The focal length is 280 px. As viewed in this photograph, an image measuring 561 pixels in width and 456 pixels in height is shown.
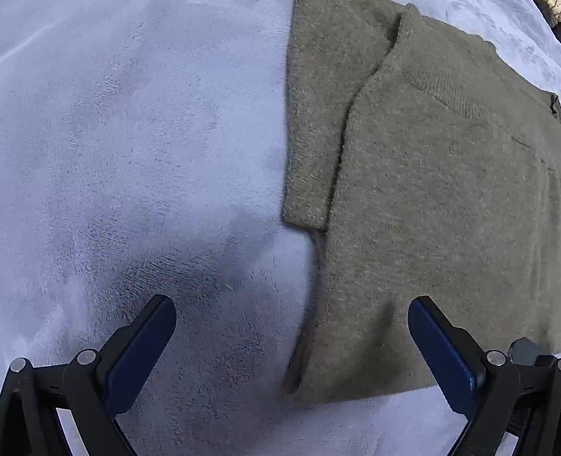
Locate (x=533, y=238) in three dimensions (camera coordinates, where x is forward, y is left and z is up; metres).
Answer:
(0.180, -0.232, -0.014)

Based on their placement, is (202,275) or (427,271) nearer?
(202,275)

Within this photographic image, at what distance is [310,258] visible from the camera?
0.434 ft

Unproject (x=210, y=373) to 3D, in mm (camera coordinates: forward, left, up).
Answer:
(116, 33, -68)

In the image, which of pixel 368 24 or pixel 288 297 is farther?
pixel 368 24

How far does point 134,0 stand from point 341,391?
0.259 metres

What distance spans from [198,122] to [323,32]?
100 mm

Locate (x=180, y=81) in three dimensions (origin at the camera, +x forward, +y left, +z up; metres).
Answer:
(0.121, 0.051, 0.072)

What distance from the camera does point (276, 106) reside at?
0.133 m

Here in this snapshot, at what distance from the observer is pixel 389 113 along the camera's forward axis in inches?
5.92

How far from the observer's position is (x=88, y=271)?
10.6 centimetres

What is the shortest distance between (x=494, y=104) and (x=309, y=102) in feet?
0.613

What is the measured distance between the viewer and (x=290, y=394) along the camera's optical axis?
124 millimetres

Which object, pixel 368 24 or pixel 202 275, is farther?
pixel 368 24

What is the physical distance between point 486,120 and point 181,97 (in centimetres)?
22.6

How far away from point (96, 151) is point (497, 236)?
261 millimetres

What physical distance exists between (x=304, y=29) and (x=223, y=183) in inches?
4.34

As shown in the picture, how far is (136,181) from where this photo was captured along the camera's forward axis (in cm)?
11.4

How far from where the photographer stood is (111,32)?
0.359 ft

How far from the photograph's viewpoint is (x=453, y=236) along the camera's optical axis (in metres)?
0.153

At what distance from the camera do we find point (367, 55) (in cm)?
15.1
